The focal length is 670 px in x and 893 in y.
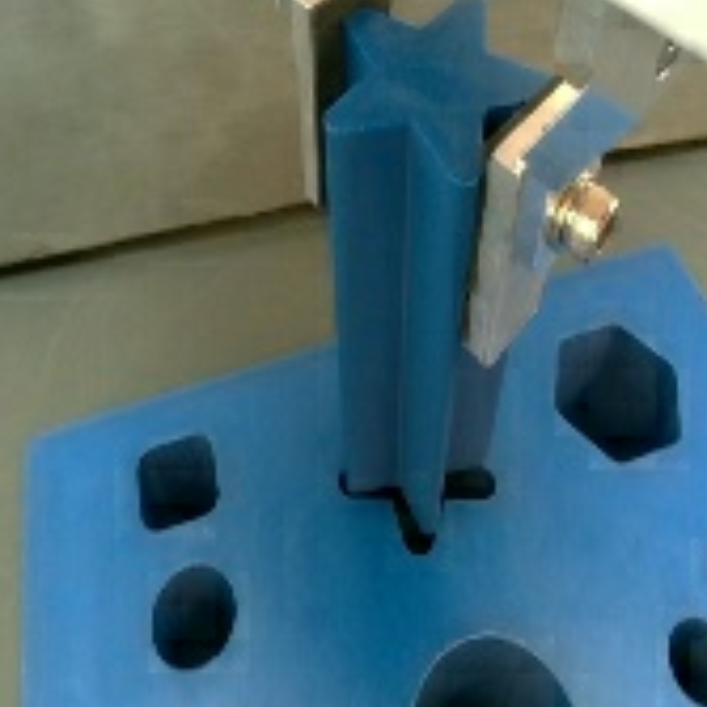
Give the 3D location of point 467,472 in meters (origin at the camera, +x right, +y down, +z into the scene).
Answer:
(0.035, 0.027, 0.200)

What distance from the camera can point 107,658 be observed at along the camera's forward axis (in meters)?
0.174

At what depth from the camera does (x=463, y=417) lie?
17.2 centimetres

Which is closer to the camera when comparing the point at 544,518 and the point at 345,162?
the point at 345,162

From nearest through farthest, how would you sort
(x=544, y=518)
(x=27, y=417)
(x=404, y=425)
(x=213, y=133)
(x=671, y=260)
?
(x=404, y=425) < (x=544, y=518) < (x=671, y=260) < (x=27, y=417) < (x=213, y=133)

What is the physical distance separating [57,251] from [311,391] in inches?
6.47

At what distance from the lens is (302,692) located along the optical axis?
16.9 cm

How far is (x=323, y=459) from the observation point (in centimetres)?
20.3

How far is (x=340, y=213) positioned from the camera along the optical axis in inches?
5.03

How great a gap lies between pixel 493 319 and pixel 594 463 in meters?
0.093

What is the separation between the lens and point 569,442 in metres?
0.205

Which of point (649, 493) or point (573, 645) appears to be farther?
point (649, 493)

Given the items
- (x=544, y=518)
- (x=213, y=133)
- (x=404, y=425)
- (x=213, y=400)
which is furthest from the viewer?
(x=213, y=133)

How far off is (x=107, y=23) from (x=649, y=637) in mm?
285

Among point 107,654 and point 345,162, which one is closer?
point 345,162

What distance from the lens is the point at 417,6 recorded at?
0.322 metres

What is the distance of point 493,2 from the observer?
12.89 inches

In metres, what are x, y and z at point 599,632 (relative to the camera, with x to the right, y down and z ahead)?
(0.066, 0.056, 0.175)

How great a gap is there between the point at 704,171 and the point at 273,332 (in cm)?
23.7

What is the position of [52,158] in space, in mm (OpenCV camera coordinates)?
(-137, -67, 307)

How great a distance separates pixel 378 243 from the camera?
133 mm

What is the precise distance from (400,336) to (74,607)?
0.351 ft
